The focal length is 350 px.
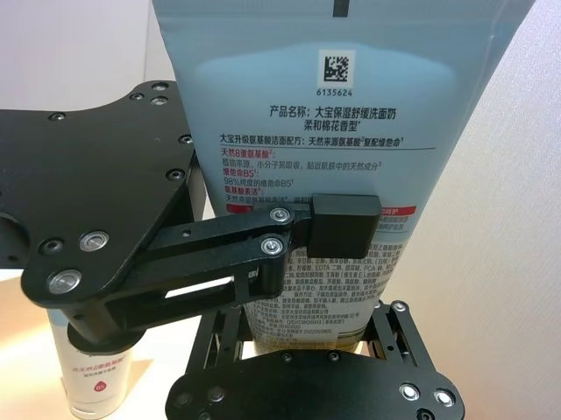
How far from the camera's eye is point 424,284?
0.321 meters

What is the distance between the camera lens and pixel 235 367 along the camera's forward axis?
0.385ft

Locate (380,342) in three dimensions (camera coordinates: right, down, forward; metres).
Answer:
(0.037, 0.050, 0.129)

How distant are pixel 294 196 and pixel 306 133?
0.017m

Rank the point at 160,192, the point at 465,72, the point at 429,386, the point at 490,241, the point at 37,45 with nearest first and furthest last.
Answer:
1. the point at 465,72
2. the point at 160,192
3. the point at 429,386
4. the point at 490,241
5. the point at 37,45

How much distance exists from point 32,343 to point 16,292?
0.188 feet

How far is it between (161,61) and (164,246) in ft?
1.929

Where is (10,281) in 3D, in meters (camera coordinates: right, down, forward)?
(-0.264, 0.069, 0.330)

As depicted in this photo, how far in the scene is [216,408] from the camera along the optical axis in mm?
106

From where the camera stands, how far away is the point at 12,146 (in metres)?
0.095

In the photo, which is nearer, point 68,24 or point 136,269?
point 136,269

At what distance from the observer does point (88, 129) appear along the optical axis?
10.1 cm

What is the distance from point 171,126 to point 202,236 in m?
0.045

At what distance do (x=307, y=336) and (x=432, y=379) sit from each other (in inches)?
1.72

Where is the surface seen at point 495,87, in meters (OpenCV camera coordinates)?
(0.161, -0.093, 0.257)

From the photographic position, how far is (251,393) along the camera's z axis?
109 mm

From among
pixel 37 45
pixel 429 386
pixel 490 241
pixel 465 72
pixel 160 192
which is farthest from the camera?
pixel 37 45

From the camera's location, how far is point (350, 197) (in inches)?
3.16

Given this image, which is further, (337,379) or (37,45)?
(37,45)

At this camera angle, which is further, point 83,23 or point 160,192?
point 83,23

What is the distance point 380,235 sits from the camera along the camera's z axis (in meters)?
0.089

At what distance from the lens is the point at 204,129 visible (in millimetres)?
74

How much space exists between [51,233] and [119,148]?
3.1 cm
